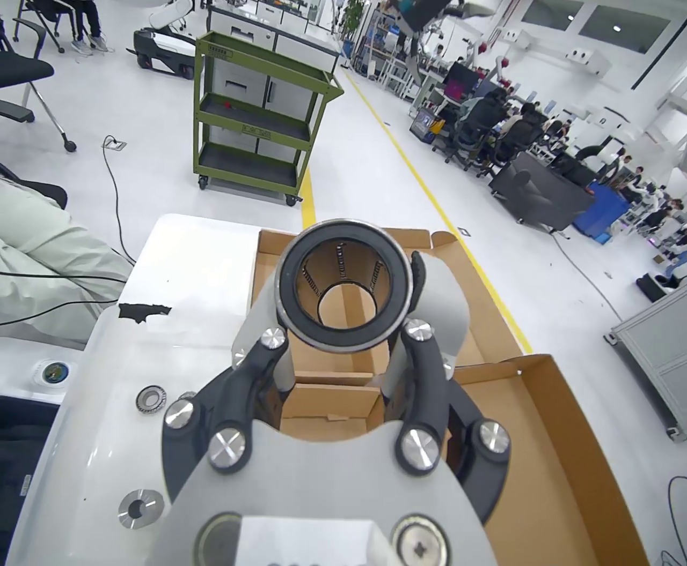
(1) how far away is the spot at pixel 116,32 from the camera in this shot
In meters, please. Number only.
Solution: 2.875
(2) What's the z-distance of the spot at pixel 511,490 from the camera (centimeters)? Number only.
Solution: 28.5
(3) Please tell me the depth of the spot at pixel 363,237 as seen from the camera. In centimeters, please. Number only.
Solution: 10.2
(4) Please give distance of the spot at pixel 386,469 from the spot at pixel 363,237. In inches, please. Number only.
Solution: 2.9
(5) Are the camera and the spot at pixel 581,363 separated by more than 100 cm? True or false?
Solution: True
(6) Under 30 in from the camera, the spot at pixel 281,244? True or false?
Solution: True
